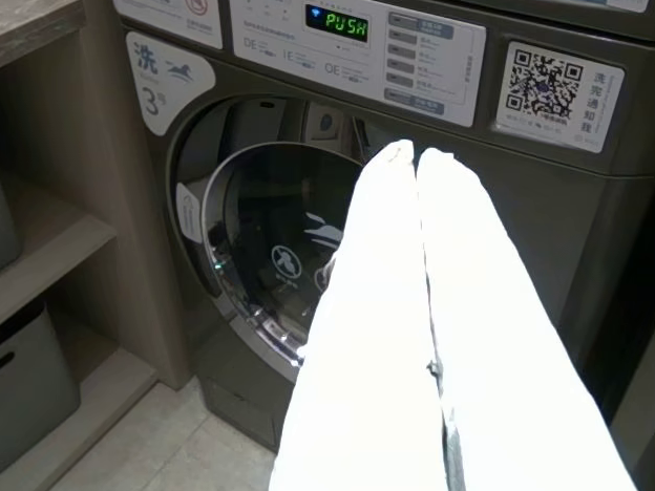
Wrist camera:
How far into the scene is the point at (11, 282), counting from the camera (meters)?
1.075 meters

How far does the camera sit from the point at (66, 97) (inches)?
39.7 inches

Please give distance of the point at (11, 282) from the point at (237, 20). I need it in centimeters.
60.7 centimeters

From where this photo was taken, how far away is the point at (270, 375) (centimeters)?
113.6 centimeters

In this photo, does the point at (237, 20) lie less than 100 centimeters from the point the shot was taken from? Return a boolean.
true

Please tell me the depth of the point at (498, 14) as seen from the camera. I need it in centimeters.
56.3 centimeters

